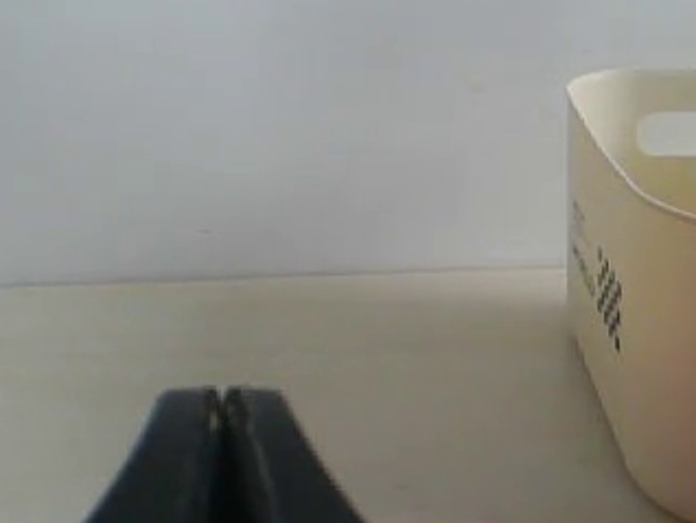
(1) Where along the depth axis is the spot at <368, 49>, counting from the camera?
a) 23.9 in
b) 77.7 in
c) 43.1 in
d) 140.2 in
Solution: a)
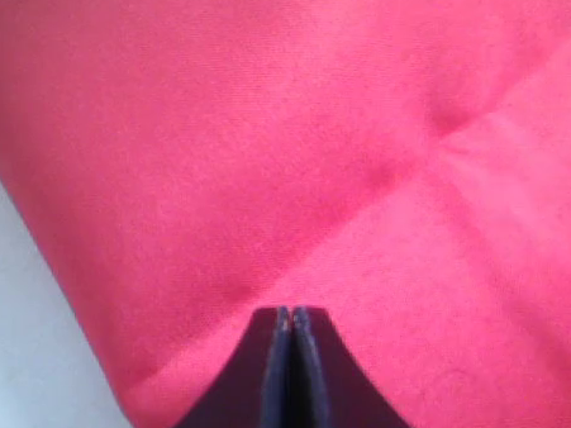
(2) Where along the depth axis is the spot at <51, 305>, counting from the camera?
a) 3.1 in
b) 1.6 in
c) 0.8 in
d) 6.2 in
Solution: d)
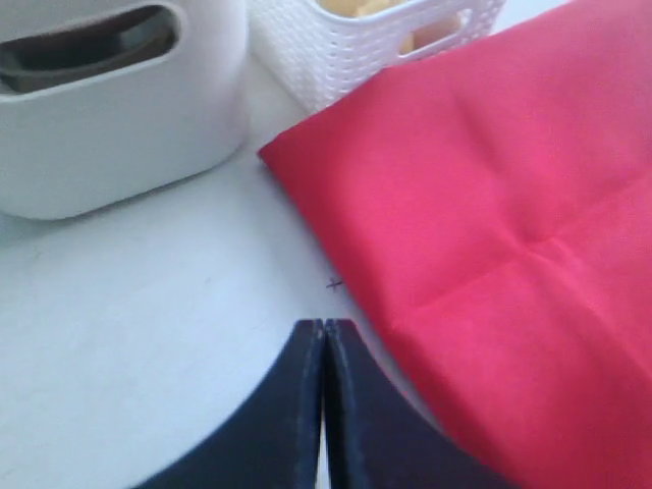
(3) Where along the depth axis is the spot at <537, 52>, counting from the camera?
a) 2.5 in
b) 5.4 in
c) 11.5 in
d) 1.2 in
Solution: c)
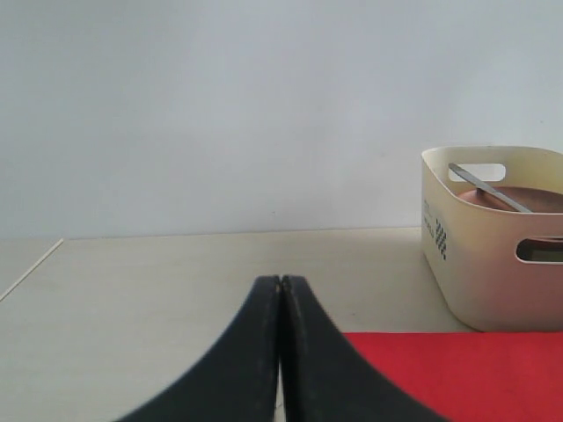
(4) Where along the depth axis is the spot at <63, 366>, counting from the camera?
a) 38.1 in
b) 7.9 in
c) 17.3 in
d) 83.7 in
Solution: c)
